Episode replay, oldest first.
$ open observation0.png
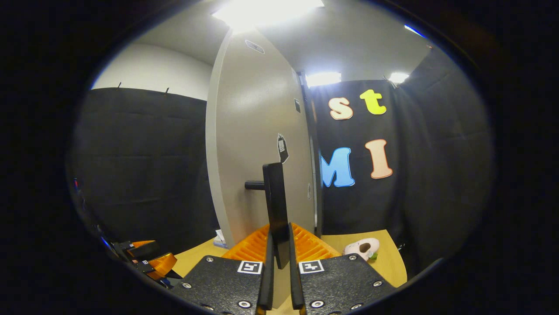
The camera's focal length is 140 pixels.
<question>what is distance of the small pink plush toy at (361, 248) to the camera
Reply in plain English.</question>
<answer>The distance from the camera to the small pink plush toy at (361, 248) is 0.436 m.</answer>
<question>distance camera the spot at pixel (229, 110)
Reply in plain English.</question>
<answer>The distance from the camera to the spot at pixel (229, 110) is 0.127 m.</answer>
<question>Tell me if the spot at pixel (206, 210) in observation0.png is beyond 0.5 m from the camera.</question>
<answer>yes</answer>
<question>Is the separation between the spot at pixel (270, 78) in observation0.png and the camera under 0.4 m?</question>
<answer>yes</answer>
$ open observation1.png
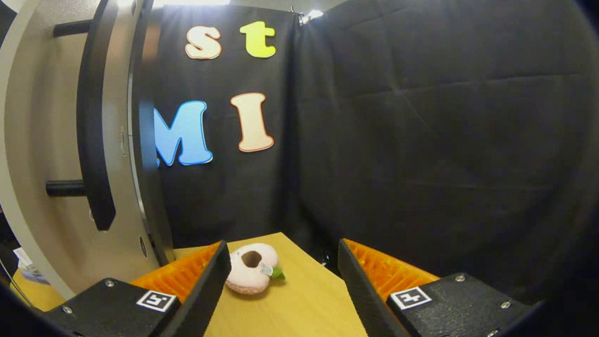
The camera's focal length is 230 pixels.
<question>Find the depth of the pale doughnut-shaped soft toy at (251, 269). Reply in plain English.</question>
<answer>In this image, the depth of the pale doughnut-shaped soft toy at (251, 269) is roughly 0.542 m.</answer>
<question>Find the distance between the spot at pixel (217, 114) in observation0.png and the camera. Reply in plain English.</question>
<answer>Along the camera's viewing axis, the spot at pixel (217, 114) in observation0.png is 0.113 m out.</answer>
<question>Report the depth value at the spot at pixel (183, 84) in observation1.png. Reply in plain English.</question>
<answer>The range from the camera to the spot at pixel (183, 84) in observation1.png is 0.780 m.</answer>
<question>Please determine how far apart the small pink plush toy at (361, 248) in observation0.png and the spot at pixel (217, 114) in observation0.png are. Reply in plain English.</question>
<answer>A straight line from the small pink plush toy at (361, 248) in observation0.png to the spot at pixel (217, 114) in observation0.png would be 0.730 m long.</answer>
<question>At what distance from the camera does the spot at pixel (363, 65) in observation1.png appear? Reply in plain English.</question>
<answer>The range from the camera to the spot at pixel (363, 65) in observation1.png is 0.765 m.</answer>
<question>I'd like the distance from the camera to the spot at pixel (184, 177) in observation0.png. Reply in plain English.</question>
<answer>Seen from the camera, the spot at pixel (184, 177) in observation0.png lies at a depth of 0.892 m.</answer>
